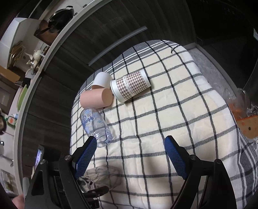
[request] Tell me the distance from the viewpoint to the houndstooth paper cup near <130, 87>. Report lengths in metres. Roughly is fine.
[reply] The houndstooth paper cup near <130, 87> sits 0.24 m from the camera.
[request] Estimate the extra distance from the camera to point <76, 146> compared with the pink cup near <97, 99>. Report lengths in metres. Roughly is fine.
[reply] Seen from the camera, point <76, 146> lies further off than the pink cup near <97, 99> by about 0.07 m.
[request] What's the depth of the white cup near <102, 79> in this frame in metres? Roughly is fine.
[reply] The white cup near <102, 79> has a depth from the camera of 0.31 m.
[request] Give me the range from the camera to point <130, 133>. Report lengths in metres. Roughly is fine.
[reply] Along the camera's viewing axis, point <130, 133> is 0.25 m out.
[request] Please tell me the depth of point <77, 96> as seen from the camera. Report lengths in metres. Roughly is fine.
[reply] Point <77, 96> is at a depth of 0.50 m.
[request] how much further is point <79, 116> than point <184, 145> from the cam
Report lengths in metres. Roughly is fine.
[reply] The distance from the camera to point <79, 116> minus the distance to point <184, 145> comes out to 0.24 m.
[request] What depth would a depth sensor at the camera report for point <47, 98> in metres? Roughly is fine.
[reply] Point <47, 98> appears at a camera distance of 0.66 m.
[request] What is the distance between point <130, 133> and the pink cup near <97, 99>, measured point to point in metres? Roughly is fine.
[reply] The distance from point <130, 133> to the pink cup near <97, 99> is 0.14 m.
